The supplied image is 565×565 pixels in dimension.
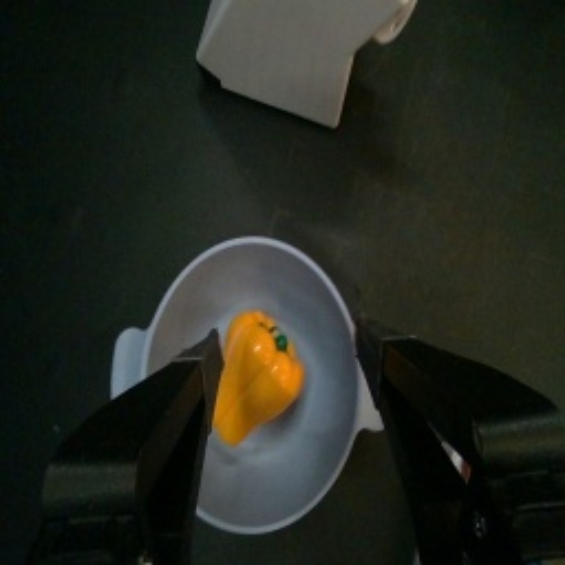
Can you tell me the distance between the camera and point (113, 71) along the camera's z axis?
276mm

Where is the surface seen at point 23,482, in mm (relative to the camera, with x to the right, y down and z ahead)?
(-194, 110, 255)

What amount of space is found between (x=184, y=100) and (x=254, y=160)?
0.223 ft

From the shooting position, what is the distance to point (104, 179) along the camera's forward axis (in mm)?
268

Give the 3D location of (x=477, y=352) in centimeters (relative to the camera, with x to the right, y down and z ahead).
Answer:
(13.7, 3.5, 24.3)

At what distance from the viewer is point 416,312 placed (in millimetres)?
245

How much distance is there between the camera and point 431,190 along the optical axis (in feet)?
0.830

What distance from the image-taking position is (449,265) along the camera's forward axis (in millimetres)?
248

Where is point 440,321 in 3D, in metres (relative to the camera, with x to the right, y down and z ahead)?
(0.111, 0.019, 0.245)

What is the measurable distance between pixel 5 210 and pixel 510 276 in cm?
38.6

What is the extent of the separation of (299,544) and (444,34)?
11.96 inches

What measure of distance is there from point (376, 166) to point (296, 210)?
64 millimetres

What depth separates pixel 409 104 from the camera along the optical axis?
0.851ft

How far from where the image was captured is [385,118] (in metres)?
0.260

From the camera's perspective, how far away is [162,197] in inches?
10.37

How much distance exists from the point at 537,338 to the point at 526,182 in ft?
0.280

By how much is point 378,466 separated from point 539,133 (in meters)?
0.217

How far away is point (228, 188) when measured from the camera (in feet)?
0.855
